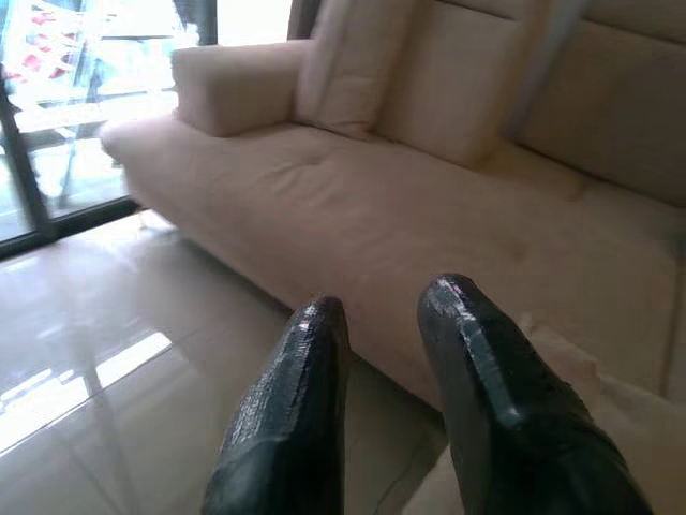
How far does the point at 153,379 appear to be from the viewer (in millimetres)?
899

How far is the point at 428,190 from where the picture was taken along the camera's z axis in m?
0.987

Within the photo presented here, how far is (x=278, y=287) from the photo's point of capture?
89.8 cm

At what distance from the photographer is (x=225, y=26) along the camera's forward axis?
1379mm

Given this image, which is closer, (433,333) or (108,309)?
(433,333)

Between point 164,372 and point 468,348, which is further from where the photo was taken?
point 164,372

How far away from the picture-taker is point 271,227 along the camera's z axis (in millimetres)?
878

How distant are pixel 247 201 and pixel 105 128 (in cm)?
49.0

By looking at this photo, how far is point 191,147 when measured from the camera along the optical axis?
1028 millimetres

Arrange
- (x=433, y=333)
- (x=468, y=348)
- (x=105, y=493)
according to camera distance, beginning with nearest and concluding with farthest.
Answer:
(x=468, y=348) < (x=433, y=333) < (x=105, y=493)

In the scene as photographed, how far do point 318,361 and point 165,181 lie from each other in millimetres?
1029

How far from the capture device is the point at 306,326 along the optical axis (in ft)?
0.260

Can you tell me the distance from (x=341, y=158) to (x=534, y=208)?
1.549 feet

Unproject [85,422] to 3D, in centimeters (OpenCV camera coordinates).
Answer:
(-49.3, 30.6, 81.9)

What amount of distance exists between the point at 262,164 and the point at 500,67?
62.2 cm

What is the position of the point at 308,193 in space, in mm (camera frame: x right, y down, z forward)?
(-74, -148, 931)

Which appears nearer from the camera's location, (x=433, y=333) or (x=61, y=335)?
(x=433, y=333)

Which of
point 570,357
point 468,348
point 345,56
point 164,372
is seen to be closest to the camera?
point 468,348

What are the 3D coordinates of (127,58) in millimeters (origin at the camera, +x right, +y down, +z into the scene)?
(-671, -635, 1323)

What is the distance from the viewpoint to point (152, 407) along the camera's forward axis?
0.856m

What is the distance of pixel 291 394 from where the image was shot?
0.062 meters

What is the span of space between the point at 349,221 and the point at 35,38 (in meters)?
0.956

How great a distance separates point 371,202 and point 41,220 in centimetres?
89.4
